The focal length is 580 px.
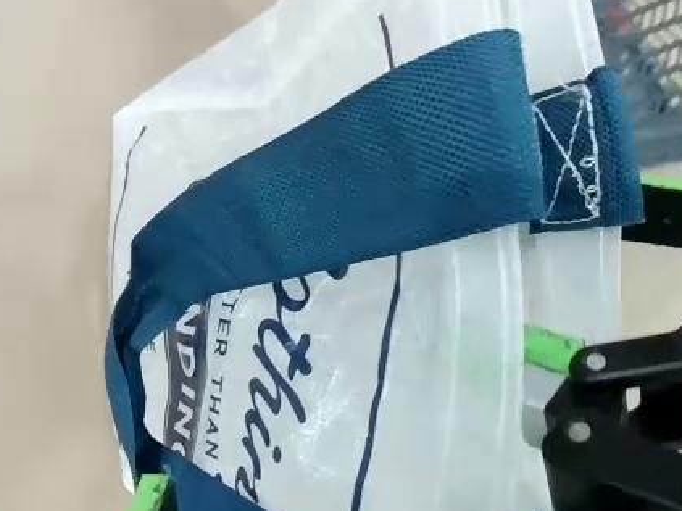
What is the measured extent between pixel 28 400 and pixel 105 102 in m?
0.192

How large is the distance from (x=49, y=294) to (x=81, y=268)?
26 mm

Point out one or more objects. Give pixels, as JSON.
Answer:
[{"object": "shopping bag", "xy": [355, 318]}]

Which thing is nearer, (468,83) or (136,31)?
(468,83)

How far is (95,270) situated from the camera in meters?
0.339

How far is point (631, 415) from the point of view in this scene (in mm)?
112

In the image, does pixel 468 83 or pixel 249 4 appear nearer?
pixel 468 83

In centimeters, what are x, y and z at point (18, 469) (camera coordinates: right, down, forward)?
(-20.9, 13.4, 31.9)

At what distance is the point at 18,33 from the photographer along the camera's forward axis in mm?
307

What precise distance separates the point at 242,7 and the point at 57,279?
0.214 m

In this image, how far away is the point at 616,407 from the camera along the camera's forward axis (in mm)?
104

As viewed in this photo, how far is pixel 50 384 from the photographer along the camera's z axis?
1.078 feet

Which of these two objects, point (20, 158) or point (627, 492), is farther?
point (20, 158)

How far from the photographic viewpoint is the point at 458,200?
0.118 m

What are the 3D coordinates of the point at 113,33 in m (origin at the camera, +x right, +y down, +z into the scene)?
(-0.142, -0.143, 0.333)

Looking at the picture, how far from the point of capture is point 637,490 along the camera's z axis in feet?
0.264

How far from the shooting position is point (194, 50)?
356 mm

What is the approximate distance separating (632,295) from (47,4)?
56.6cm
